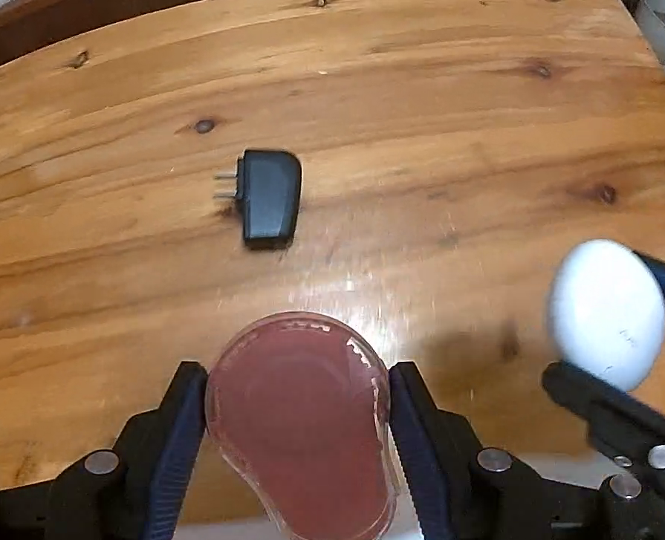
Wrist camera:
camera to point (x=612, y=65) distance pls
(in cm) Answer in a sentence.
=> The z-distance from the camera to point (x=612, y=65) is 33 cm.
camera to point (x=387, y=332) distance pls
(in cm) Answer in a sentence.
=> The z-distance from the camera to point (x=387, y=332) is 26 cm.
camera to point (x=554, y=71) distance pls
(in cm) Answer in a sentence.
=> The z-distance from the camera to point (x=554, y=71) is 32 cm.
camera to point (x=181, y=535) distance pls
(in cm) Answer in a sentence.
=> The z-distance from the camera to point (x=181, y=535) is 22 cm.
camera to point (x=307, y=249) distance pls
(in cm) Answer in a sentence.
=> The z-distance from the camera to point (x=307, y=249) is 27 cm.
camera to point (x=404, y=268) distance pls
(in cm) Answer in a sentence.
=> The z-distance from the camera to point (x=404, y=268) is 27 cm.
